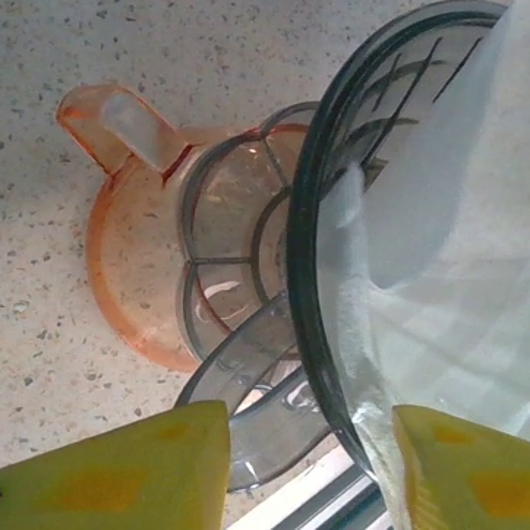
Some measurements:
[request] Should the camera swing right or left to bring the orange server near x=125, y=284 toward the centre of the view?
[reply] Left.
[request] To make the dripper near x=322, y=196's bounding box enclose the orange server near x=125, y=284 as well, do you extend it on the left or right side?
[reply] Left.
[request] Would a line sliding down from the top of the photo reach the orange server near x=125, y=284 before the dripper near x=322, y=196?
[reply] No.
